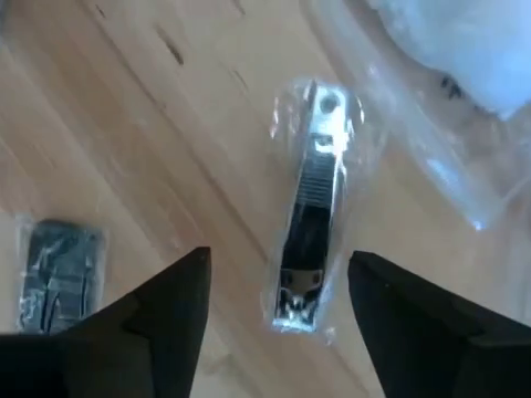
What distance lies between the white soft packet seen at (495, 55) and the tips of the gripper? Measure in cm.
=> 7.9
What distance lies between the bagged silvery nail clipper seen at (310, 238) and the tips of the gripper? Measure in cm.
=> 1.4
